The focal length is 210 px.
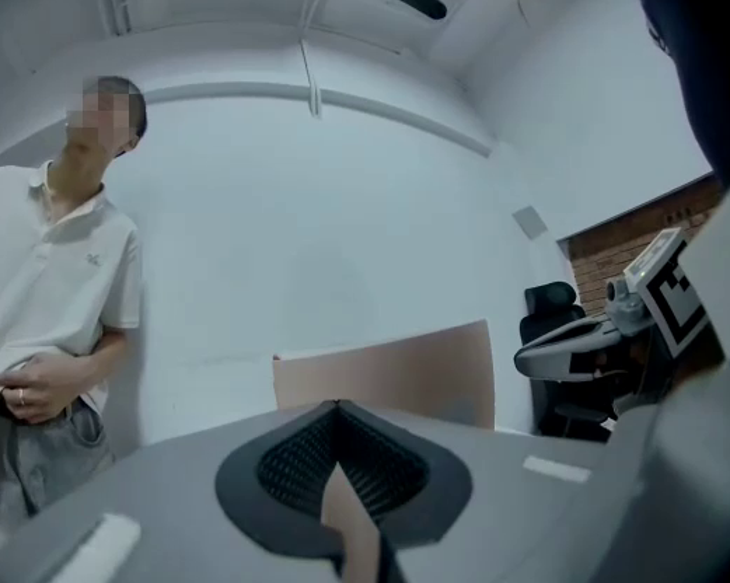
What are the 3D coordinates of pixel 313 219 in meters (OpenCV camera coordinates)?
(-0.164, -0.235, 0.650)

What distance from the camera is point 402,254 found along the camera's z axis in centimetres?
76.5

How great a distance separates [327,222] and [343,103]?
72.5 cm

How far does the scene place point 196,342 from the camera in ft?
1.427

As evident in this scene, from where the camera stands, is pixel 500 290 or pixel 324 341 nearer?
pixel 324 341

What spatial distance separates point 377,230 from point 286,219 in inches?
12.43

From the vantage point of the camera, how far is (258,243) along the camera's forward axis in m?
0.561

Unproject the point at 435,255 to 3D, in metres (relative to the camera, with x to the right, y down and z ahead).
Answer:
(0.281, -0.143, 0.834)

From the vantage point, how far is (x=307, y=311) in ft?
1.893

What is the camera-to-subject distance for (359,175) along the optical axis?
2.543 feet

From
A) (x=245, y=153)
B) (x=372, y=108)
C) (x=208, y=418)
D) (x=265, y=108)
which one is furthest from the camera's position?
(x=372, y=108)

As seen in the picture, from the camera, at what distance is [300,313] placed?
1.863 feet

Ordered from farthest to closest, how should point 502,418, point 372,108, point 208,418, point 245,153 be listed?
point 372,108 → point 502,418 → point 245,153 → point 208,418

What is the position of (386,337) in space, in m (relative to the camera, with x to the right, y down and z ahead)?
(0.067, 0.143, 0.659)

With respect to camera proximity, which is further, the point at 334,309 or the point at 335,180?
the point at 335,180

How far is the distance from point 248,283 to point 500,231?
130.1 centimetres

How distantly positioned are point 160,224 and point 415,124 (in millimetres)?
1315

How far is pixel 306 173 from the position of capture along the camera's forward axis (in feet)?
2.236

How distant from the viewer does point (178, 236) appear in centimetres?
46.4

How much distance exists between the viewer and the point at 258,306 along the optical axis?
52.4 cm

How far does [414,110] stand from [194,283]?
1369 mm

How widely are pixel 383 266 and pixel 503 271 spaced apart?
745mm
